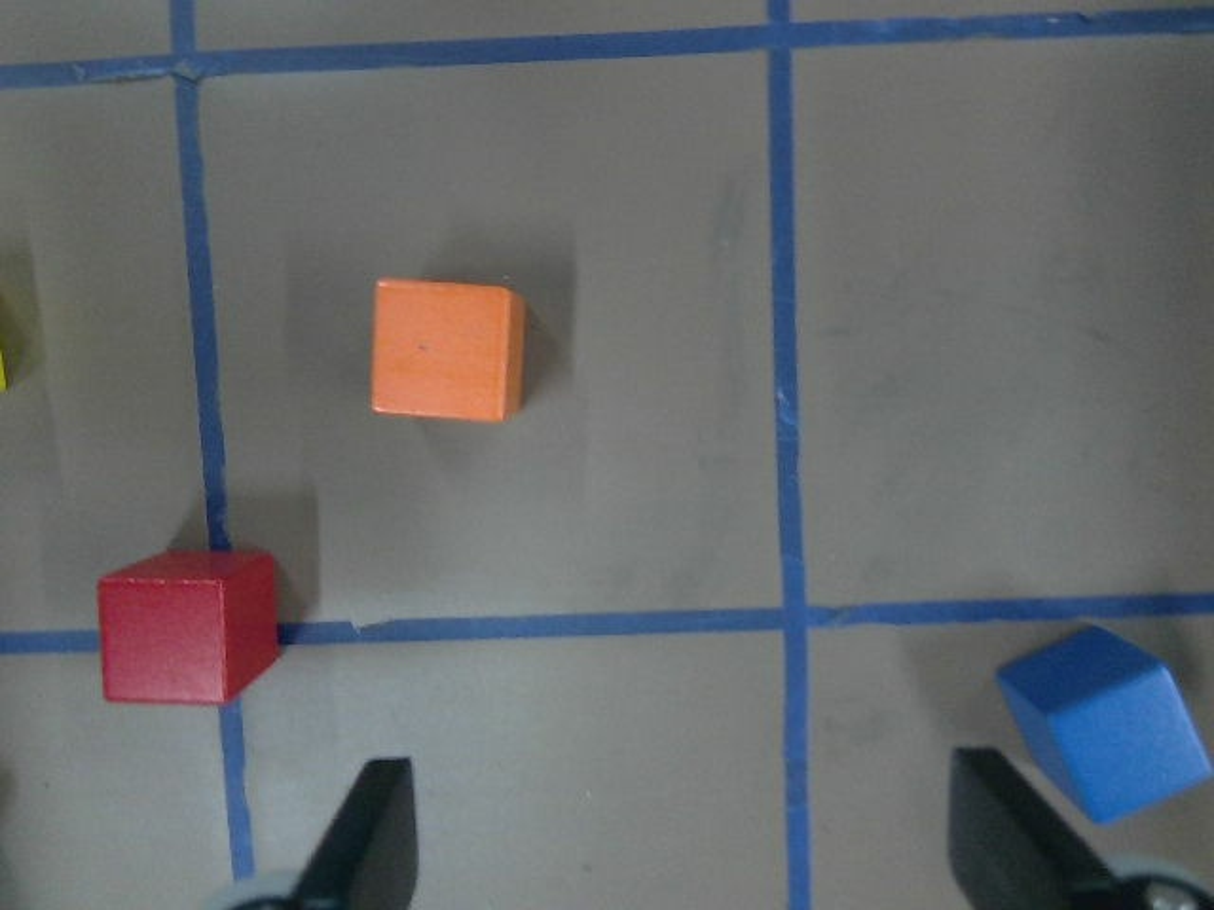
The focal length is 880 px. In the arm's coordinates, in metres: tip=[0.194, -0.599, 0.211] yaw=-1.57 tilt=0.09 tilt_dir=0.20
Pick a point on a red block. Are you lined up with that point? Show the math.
Red block: pixel (186, 617)
Spot straight below the gripper: (650, 576)
Offset right in the image ~ -0.175 m
Offset up in the image ~ -0.004 m
Image right, in the arm's axes = (cos(yaw), sin(yaw)) = (cos(-1.57), sin(-1.57)) = (0.001, -1.000)
Image up, in the arm's axes = (-sin(yaw), cos(yaw)) = (1.000, 0.001)
Move = offset right * image right + offset up * image up = -0.175 * (0.001, -1.000) + (-0.004) * (1.000, 0.001) = (-0.004, 0.175) m
Target = tip + move = (0.194, -0.599) + (-0.004, 0.175) = (0.190, -0.424) m
Length of the move = sqrt((-0.004)**2 + 0.175**2) = 0.175 m
Lined up (within 0.02 m)? 0.175 >= 0.02, so no
